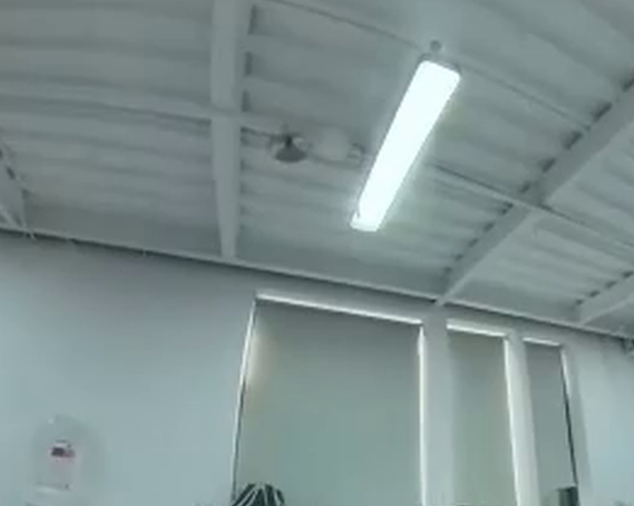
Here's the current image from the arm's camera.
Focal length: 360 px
[request] depth of point <307, 332>
[reply] 440 cm
[request] Report the point-to-point distance between point <331, 152> and point <494, 144>.
[reply] 130 cm
[request] If you stretched a string from point <491, 278> straight to point <567, 108>, how long would it be?
[reply] 256 cm
[request] ok so point <411, 339> and point <567, 108>, which one is further away from the camera in this shot
[reply] Point <411, 339>
[request] Judging by depth only, is point <491, 278> nearer to the viewer than point <593, 115>? True or false?
[reply] False
[request] Next, the distance between point <411, 339> and point <307, 332>.
[reply] 133 cm
[request] Looking at this photo, what's the depth of point <331, 152>?
[reply] 255 cm
[request] What's the distance from my viewpoint to point <494, 144>?
[reply] 272 cm
